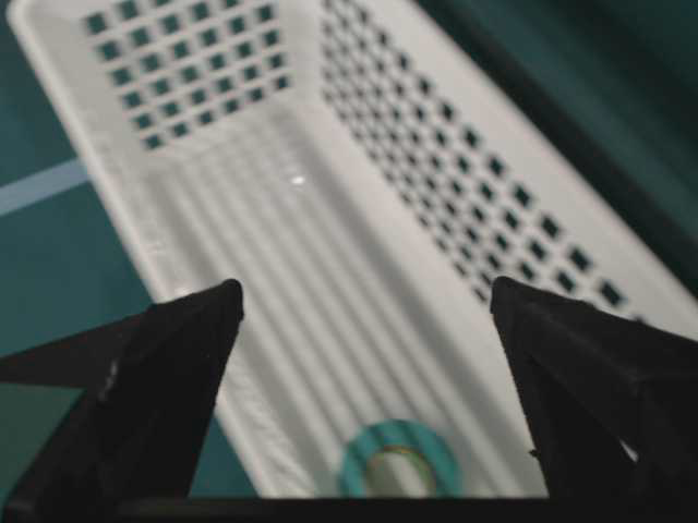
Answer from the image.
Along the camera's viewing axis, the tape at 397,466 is 12 inches out.
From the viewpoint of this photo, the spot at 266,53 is 15 inches away.
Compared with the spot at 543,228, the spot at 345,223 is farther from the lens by 4 inches.
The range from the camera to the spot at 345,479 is 12 inches.
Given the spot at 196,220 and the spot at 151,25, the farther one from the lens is the spot at 196,220.
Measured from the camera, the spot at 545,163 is 10 inches away.
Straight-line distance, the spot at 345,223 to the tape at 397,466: 5 inches.
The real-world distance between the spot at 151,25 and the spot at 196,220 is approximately 4 inches.
